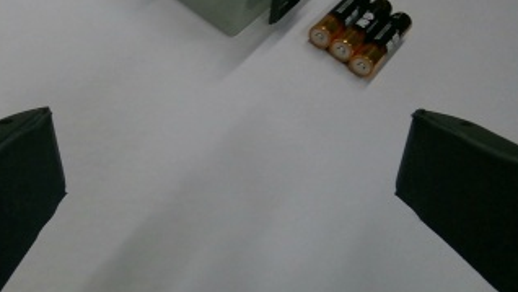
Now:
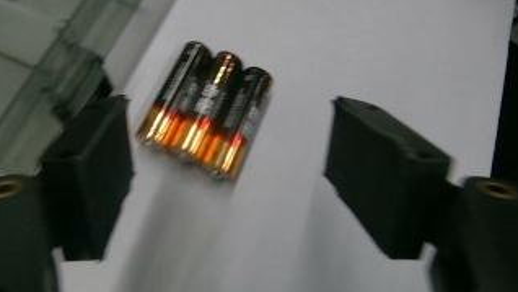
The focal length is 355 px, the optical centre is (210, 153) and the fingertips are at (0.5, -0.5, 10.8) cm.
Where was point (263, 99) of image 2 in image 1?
[404, 32]
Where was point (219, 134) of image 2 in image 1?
[370, 42]
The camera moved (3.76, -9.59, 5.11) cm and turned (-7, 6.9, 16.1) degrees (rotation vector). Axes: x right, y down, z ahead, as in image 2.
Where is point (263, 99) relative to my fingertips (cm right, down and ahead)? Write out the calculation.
Same point in image 1: (404, 32)
Lens distortion: small
With the camera's turn undone = (404, 32) rotated by (7, -6.9, -16.1) degrees = (315, -55)
Disparity in y = -55 - 99 = -154 px
Pixels from centre = -55 - 153 = -208 px
Depth = (focal length * move down - pixels from centre * move ahead) / disparity = (355 * (-9.59) - (-208) * 5.11) / (-154) = (-3404.45 - (-1062.88)) / (-154) = -2341.57 / (-154) = 15.2 cm
Right of the camera = (x - centre x) * depth / focal length = (263 - 210) * 15.2 / 355 = 2.3 cm
Down from the camera = (y - centre y) * depth / focal length = (99 - 153) * 15.2 / 355 = -2.3 cm
From the fingertips = (right, down, depth) - fingertips = (2.3, -2.3, 15.2) - (0.5, -0.5, 10.8) = (1.8, -1.8, 4.4) cm
Is that point where the fingertips would close? no
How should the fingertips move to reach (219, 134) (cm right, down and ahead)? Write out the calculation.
Same point in image 1: (370, 42)
Lens distortion: small
With the camera's turn undone = (370, 42) rotated by (7, -6.9, -16.1) degrees = (286, -37)
Disparity in y = -37 - 134 = -171 px
Pixels from centre = -37 - 153 = -190 px
Depth = (focal length * move down - pixels from centre * move ahead) / disparity = (355 * (-9.59) - (-190) * 5.11) / (-171) = (-3404.45 - (-970.9)) / (-171) = -2433.55 / (-171) = 14.2 cm
Right of the camera = (x - centre x) * depth / focal length = (219 - 210) * 14.2 / 355 = 0.4 cm
Down from the camera = (y - centre y) * depth / focal length = (134 - 153) * 14.2 / 355 = -0.8 cm
From the fingertips = (right, down, depth) - fingertips = (0.4, -0.8, 14.2) - (0.5, -0.5, 10.8) = (-0.1, -0.3, 3.4) cm
Is that point where the fingertips would close? no
